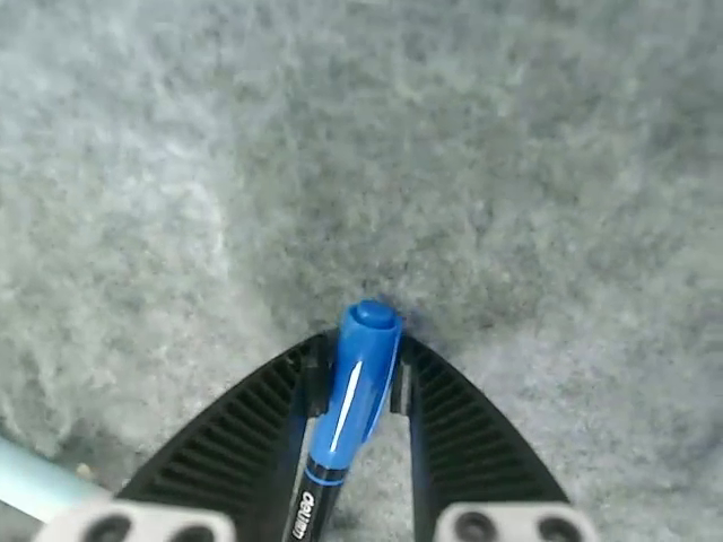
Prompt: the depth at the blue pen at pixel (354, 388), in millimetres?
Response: Somewhere near 114 mm.

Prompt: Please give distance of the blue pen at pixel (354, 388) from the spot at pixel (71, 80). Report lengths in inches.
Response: Straight line: 3.4 in.

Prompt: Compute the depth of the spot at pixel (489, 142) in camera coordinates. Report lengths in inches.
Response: Maybe 4.1 in.

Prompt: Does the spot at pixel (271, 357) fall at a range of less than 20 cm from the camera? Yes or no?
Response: yes

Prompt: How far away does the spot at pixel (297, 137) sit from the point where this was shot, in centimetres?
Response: The depth is 10.5 cm.

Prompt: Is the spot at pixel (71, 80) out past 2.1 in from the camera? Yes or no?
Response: yes

